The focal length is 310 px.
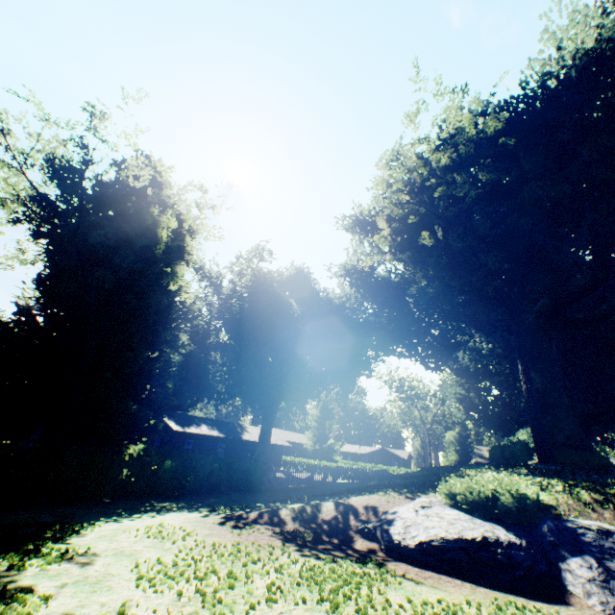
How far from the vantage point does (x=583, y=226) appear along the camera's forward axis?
1823cm

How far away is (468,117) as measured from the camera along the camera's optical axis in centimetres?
1750

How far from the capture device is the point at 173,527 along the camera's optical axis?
8430mm

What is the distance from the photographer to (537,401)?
22.6 metres

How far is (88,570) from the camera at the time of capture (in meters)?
5.34

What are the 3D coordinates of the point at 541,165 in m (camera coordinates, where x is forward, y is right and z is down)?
(18.64, 14.18, -8.59)

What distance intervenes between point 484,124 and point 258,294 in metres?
28.0

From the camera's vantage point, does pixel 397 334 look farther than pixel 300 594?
Yes

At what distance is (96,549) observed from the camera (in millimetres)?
6293

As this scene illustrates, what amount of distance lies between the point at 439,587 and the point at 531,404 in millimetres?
16225

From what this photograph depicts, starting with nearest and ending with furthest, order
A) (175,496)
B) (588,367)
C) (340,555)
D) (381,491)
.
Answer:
(340,555)
(381,491)
(175,496)
(588,367)

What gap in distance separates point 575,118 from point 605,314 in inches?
554

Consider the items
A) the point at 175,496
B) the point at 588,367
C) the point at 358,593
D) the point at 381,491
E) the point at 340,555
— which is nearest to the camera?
the point at 358,593

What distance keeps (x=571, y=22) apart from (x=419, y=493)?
23.0 meters

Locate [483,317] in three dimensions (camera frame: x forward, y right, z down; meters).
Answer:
(22.16, 12.71, 0.73)

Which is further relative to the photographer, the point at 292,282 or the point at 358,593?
the point at 292,282

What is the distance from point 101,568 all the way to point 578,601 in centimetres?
975

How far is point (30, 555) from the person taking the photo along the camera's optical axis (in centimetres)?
556

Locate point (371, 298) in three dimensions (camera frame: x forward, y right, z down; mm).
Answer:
(35469, 7371, -1053)

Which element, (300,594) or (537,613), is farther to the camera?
(537,613)

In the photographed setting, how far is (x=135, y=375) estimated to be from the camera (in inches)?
829

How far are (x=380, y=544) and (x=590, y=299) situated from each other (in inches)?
1147

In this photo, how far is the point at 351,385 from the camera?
41.9 metres
